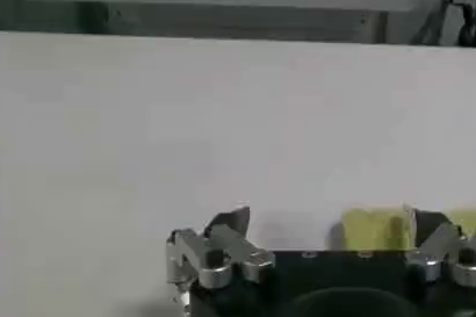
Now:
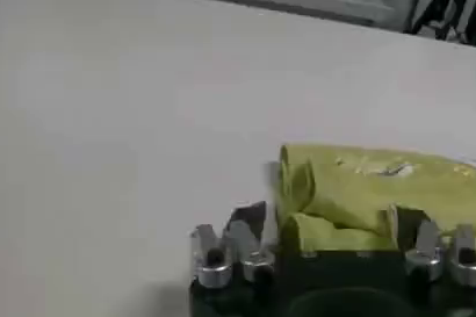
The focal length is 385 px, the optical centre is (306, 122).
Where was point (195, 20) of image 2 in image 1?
[183, 82]
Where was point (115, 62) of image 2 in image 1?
[61, 209]
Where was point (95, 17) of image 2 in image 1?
[39, 109]
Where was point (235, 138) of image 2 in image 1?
out of view
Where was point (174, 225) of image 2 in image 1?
out of view
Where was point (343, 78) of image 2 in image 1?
[413, 162]
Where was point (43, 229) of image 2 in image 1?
out of view
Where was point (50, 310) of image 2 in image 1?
out of view
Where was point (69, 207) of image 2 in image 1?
out of view
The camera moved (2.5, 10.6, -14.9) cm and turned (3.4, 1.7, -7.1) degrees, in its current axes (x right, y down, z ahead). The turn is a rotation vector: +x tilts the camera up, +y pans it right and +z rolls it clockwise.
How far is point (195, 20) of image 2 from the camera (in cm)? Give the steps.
In image 1: (183, 82)
Lens distortion: small
Without the rotation = (183, 82) rotated by (-3.4, -1.7, 7.1) degrees = (176, 89)
Disparity in y = 89 - 20 = 69 px
Pixels from centre = 89 - 122 = -33 px
Depth = (focal length × move down - pixels from centre × move ahead) / disparity = (385 × 10.6 - (-33) × (-14.9)) / 69 = (4081 - 491.7) / 69 = 3589.3 / 69 = 52.0 cm
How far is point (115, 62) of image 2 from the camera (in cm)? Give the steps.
In image 1: (61, 209)
Lens distortion: small
Without the rotation = (61, 209) rotated by (-3.4, -1.7, 7.1) degrees = (31, 202)
Disparity in y = 202 - 62 = 140 px
Pixels from centre = 202 - 122 = 80 px
Depth = (focal length × move down - pixels from centre × move ahead) / disparity = (385 × 10.6 - 80 × (-14.9)) / 140 = (4081 - (-1192)) / 140 = 5273 / 140 = 37.7 cm
